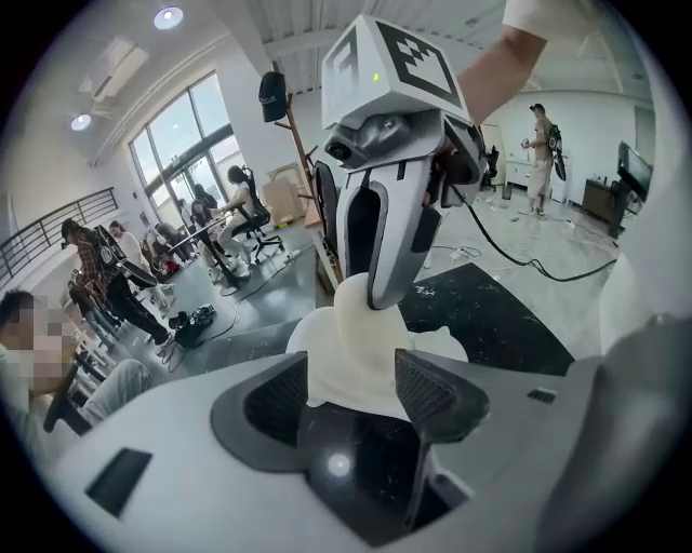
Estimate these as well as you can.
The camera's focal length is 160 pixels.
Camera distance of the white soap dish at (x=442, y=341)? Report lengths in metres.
0.123m.
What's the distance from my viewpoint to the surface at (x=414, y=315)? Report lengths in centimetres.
20.5cm.
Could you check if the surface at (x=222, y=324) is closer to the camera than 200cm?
Yes.
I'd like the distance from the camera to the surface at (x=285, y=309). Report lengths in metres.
1.139m.
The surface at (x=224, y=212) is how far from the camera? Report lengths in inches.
67.8in.
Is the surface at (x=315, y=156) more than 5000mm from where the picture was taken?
No.
